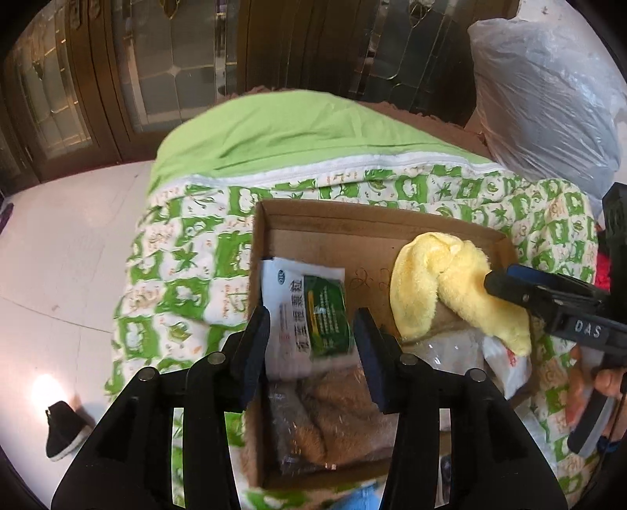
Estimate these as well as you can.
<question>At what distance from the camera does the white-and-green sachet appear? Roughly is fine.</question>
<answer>16 centimeters</answer>
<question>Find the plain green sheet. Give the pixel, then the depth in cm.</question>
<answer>column 282, row 130, 24 centimeters</answer>
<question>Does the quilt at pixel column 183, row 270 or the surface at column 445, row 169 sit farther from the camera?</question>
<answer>the surface at column 445, row 169</answer>
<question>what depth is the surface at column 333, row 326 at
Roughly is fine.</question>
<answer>16 centimeters</answer>
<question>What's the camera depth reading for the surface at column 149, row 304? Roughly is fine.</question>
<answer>16 centimeters</answer>
